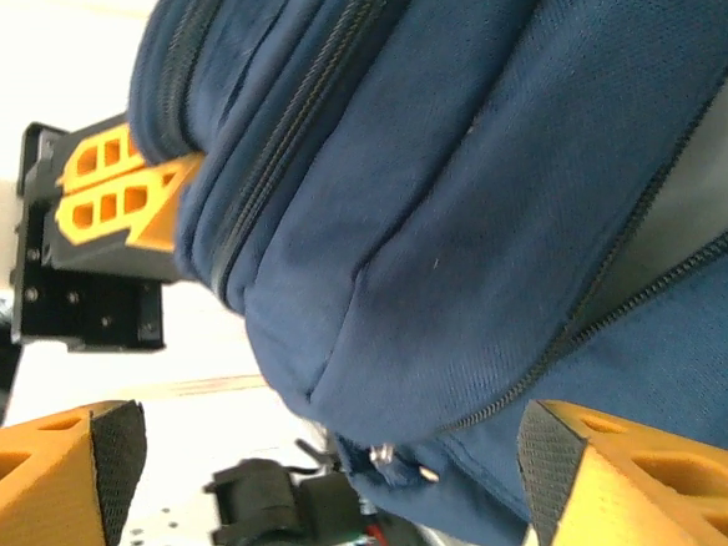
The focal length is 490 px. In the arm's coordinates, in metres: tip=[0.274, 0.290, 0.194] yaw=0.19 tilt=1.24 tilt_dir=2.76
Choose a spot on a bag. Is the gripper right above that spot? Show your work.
Bag: at (444, 136)
Spot straight below the gripper: (725, 377)
Gap right in the picture ~ -0.003 m
Gap up in the picture ~ 0.060 m
Picture right, in the arm's axes = (cos(yaw), sin(yaw)) = (cos(0.19), sin(0.19)) = (0.982, 0.189)
Picture up, in the arm's axes = (-sin(yaw), cos(yaw)) = (-0.189, 0.982)
Move = gap right * picture right + gap up * picture up = -0.003 * (0.982, 0.189) + 0.060 * (-0.189, 0.982) = (-0.014, 0.058) m
New position = tip + move = (0.274, 0.290) + (-0.014, 0.058) = (0.260, 0.348) m
Length of the move = sqrt((-0.014)**2 + 0.058**2) = 0.060 m
Lined up (within 0.02 m)? 0.060 >= 0.02, so no
